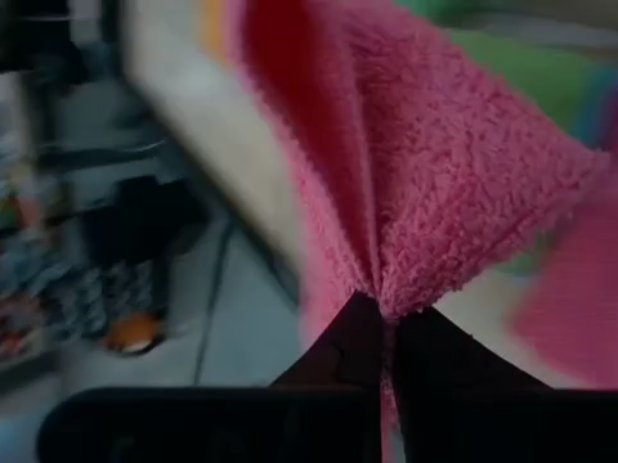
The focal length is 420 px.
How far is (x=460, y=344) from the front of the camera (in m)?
0.069

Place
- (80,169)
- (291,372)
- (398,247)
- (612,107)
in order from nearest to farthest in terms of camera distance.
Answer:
1. (291,372)
2. (398,247)
3. (612,107)
4. (80,169)

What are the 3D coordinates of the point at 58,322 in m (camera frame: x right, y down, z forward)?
(-1.616, 0.591, 2.862)

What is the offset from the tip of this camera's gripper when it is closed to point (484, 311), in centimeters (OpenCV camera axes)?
(9.0, 3.1, 14.6)

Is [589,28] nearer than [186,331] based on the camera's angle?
Yes

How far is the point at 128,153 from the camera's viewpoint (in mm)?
2631

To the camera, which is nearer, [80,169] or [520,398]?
[520,398]

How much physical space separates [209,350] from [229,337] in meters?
0.421

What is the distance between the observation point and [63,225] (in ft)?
8.000

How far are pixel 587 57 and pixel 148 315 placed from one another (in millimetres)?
3545

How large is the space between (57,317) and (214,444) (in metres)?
3.272

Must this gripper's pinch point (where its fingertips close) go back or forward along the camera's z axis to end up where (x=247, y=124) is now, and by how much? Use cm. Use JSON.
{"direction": "forward", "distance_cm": 31.8}

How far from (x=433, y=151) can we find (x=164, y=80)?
0.522m

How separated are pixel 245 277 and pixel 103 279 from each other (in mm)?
1096

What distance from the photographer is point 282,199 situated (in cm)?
41.6

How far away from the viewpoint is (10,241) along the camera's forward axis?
2.406 meters

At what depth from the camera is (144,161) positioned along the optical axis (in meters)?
2.701

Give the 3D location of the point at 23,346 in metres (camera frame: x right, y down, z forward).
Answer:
(-1.813, 0.739, 2.837)

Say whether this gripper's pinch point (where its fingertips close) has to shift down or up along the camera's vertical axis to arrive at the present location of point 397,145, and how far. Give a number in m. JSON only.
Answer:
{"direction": "up", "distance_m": 0.040}

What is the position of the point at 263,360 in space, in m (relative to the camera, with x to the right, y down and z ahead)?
(-0.262, 0.761, 2.480)

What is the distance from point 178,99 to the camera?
0.525m

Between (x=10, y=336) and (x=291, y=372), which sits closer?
(x=291, y=372)

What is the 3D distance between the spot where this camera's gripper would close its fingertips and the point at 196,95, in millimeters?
445

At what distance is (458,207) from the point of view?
0.087 m

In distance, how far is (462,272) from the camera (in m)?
0.085

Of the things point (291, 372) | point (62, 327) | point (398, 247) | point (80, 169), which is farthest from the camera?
point (62, 327)

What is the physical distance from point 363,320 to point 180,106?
1.652ft
